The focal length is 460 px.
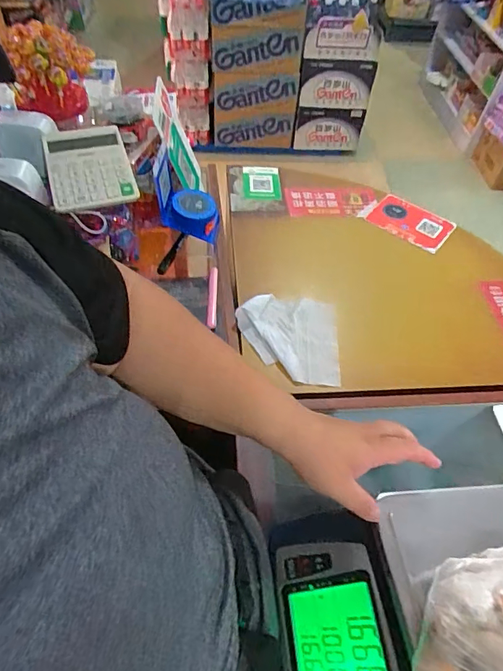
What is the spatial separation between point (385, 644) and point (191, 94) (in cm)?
236.4

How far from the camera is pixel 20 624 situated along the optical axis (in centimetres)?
20.4

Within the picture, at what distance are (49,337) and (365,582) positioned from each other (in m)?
0.396

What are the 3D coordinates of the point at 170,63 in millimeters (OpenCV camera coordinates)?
(-379, -1276, 2138)

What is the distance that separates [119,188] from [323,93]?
1.911 m

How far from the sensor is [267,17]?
6.266ft

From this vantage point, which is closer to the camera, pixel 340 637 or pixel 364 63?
pixel 340 637

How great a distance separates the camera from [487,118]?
7.693ft

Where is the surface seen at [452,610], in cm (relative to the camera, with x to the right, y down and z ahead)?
(16.0, 21.9, 36.3)

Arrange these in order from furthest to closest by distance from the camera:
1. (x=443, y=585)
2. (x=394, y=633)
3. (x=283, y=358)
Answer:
(x=283, y=358) > (x=394, y=633) > (x=443, y=585)

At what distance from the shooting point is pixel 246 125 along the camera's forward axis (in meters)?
2.299

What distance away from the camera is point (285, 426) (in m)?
0.427

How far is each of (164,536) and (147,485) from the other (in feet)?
0.109

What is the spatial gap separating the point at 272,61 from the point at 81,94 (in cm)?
149.6

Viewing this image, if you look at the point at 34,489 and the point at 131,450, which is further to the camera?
the point at 131,450

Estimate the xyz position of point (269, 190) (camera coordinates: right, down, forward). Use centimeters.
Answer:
(3.8, -31.0, 97.5)

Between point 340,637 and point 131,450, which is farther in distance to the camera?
point 340,637

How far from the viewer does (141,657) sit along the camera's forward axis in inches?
9.89

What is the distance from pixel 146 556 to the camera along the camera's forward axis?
0.268 meters

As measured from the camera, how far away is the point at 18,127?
71.8cm

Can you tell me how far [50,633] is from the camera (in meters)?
0.213

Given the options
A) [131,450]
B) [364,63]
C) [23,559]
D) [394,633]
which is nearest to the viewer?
[23,559]

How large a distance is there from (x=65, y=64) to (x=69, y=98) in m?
0.053
